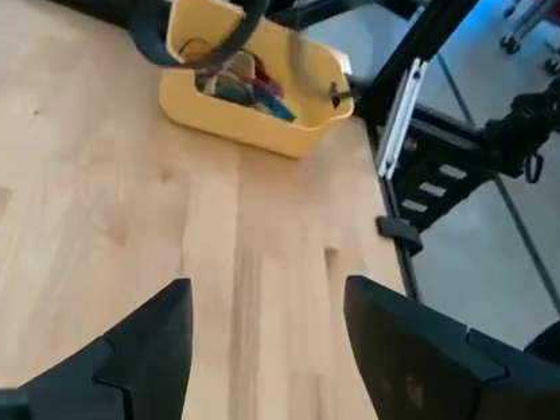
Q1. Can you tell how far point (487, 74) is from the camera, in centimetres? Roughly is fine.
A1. It's roughly 368 cm from the lens.

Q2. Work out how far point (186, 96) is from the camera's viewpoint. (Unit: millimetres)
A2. It's about 418 mm away.

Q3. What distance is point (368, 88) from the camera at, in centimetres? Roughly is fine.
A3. Its depth is about 62 cm.

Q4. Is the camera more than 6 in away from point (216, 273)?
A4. Yes

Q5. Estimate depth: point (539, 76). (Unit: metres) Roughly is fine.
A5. Depth: 4.24 m.

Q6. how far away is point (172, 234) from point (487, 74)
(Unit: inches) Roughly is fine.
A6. Approximately 153 in.

